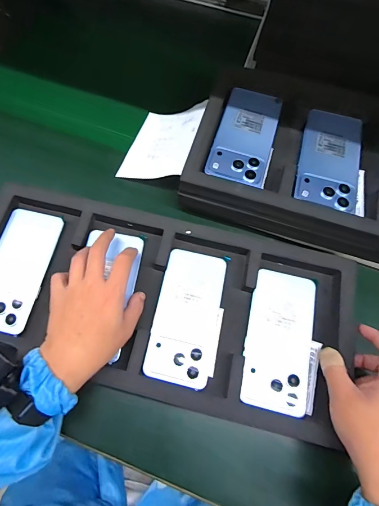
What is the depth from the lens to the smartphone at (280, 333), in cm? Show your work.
Edge pixels: (291, 275), (273, 412)
Actual size parallel to the image plane ~ 16.7 cm
Size in the image = sqrt((291 - 273)**2 + (412 - 275)**2) = 138 px
Focal length ~ 330 px
Distance = focal length * actual size / size in the image = 330 * 16.7 / 138 = 39.9 cm
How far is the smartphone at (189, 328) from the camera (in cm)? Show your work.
Edge pixels: (204, 254), (175, 384)
Actual size parallel to the image plane ~ 16.3 cm
Size in the image = sqrt((204 - 175)**2 + (384 - 254)**2) = 133 px
Distance = focal length * actual size / size in the image = 330 * 16.3 / 133 = 40.4 cm
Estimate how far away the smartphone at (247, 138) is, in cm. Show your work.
Edge pixels: (256, 92), (233, 181)
Actual size parallel to the image plane ~ 12.5 cm
Size in the image = sqrt((256 - 233)**2 + (181 - 92)**2) = 92 px
Distance = focal length * actual size / size in the image = 330 * 12.5 / 92 = 44.8 cm
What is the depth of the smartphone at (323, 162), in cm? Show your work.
Edge pixels: (336, 114), (323, 205)
Actual size parallel to the image plane ~ 11.9 cm
Size in the image = sqrt((336 - 323)**2 + (205 - 114)**2) = 92 px
Distance = focal length * actual size / size in the image = 330 * 11.9 / 92 = 42.7 cm
